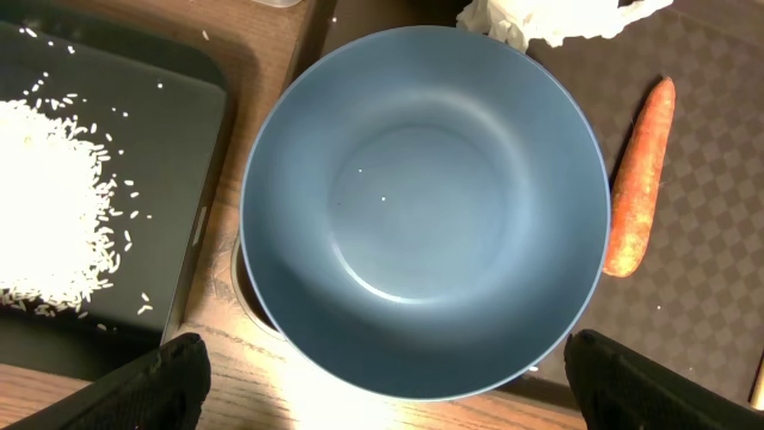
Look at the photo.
Query: how much distance between gripper fingers and the white tissue at pixel <516, 22>
Give it in inches.
Result: roughly 8.7 in
Query: How far is the black tray at pixel <171, 133> from the end of the gripper fingers? Give it in inches.
Result: Around 8.2 in, I'd say.
Query: How far the fingers are from the large dark-blue bowl at pixel <425, 198>? Give it in inches.
Result: Estimated at 6.5 in.
Query: Sideways distance, fingertips to the carrot at pixel <638, 179>? Give it in inches.
Result: About 6.3 in to the right, I think.
Query: After a 10 in push forward along its pointing axis, is the end effector still shy of the carrot at pixel <638, 179>?
Result: no
